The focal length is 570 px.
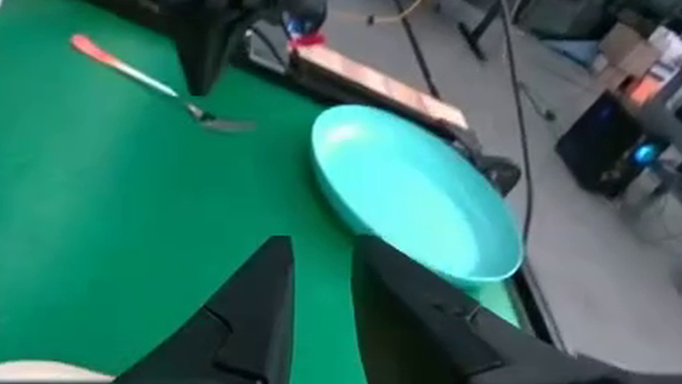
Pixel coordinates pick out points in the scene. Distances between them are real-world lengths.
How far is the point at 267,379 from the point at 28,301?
0.306 m

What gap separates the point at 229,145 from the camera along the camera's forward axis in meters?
0.517

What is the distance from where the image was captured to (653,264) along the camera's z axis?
290.1cm

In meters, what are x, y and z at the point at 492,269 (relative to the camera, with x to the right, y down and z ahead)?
(0.140, 0.072, 0.556)

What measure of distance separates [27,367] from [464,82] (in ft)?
11.347

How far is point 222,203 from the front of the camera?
1.493ft

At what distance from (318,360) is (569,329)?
1.929 m

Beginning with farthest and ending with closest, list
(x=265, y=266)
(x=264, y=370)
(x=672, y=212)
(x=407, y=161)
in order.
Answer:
(x=672, y=212) > (x=407, y=161) > (x=265, y=266) > (x=264, y=370)

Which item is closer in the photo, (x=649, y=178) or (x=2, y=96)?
(x=2, y=96)

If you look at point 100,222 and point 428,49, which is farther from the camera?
point 428,49

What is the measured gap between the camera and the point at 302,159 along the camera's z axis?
56.2cm

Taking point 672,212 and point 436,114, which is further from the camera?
point 672,212

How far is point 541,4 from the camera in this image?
456.7cm

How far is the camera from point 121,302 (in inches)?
13.45

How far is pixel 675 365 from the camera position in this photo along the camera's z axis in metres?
2.295

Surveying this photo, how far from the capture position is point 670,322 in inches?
100.31

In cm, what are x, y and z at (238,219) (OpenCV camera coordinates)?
(-8.3, 2.1, 45.1)

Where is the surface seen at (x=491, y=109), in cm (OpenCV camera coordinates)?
(85.9, -48.5, 340.7)

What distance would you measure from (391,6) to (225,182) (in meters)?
3.635

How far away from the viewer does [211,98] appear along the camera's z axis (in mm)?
558

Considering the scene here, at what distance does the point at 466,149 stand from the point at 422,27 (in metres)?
3.409

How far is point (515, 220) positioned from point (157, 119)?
378mm

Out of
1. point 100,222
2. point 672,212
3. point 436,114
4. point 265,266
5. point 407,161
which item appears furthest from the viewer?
point 672,212
